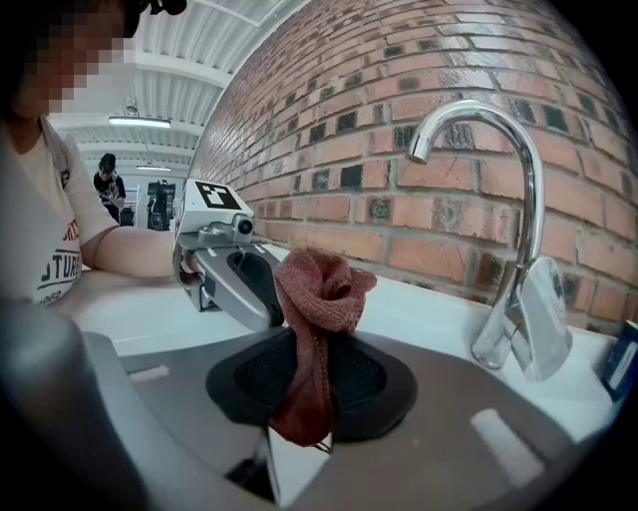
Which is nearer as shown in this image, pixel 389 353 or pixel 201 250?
pixel 389 353

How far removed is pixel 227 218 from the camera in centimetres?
15.6

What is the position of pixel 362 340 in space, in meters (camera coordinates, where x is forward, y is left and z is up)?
(0.077, -0.026, -0.051)

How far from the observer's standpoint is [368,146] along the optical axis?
229 mm

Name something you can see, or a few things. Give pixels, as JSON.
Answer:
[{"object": "cloth", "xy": [321, 291]}]

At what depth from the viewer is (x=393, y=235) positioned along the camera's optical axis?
0.725 ft

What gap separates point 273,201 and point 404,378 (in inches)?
18.00

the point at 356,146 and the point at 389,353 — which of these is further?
the point at 356,146

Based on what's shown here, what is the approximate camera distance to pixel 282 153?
15.04 inches

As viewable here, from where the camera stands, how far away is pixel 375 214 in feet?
0.778

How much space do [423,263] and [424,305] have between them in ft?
0.197

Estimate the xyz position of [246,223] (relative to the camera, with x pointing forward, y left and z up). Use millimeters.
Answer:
(167, 84, 35)

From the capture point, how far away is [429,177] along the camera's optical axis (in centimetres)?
17.6

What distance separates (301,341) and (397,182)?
24.6 centimetres

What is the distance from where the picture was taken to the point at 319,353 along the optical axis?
0.092 meters

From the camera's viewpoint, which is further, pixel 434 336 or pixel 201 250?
pixel 434 336

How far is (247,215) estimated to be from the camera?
0.174 metres
